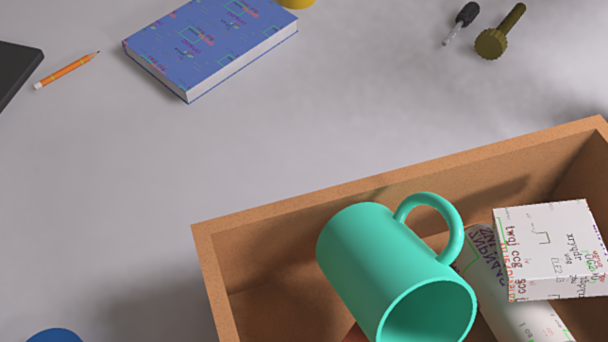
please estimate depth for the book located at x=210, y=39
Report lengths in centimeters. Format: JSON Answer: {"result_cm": 73.3}
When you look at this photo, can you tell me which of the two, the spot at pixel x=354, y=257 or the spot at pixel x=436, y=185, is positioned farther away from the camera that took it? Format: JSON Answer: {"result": "spot at pixel x=436, y=185"}
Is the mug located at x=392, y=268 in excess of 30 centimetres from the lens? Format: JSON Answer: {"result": true}
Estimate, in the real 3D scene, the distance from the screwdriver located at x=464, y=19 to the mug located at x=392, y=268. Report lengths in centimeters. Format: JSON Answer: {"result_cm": 48.4}
